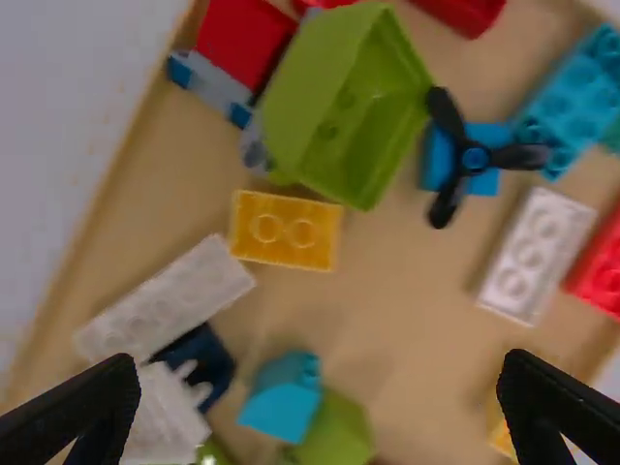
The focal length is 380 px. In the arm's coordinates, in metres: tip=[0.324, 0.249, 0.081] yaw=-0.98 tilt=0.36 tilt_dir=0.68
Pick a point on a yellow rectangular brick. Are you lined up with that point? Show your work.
Yellow rectangular brick: at (286, 231)
Spot straight below the gripper: (326, 281)
Gap right in the image ≈ -0.019 m
Gap up in the image ≈ 0.029 m
Image right, in the arm's axes = (cos(yaw), sin(yaw)) = (cos(-0.98), sin(-0.98)) = (0.557, -0.830)
Image up, in the arm's axes = (-sin(yaw), cos(yaw)) = (0.830, 0.557)
Move = gap right * image right + gap up * image up = -0.019 * (0.557, -0.830) + 0.029 * (0.830, 0.557) = (0.013, 0.032) m
Goal = tip + move = (0.324, 0.249) + (0.013, 0.032) = (0.337, 0.281) m
Distance to move = sqrt(0.013^2 + 0.032^2) = 0.035 m
Lined up (within 0.02 m)? 0.035 >= 0.02, so no
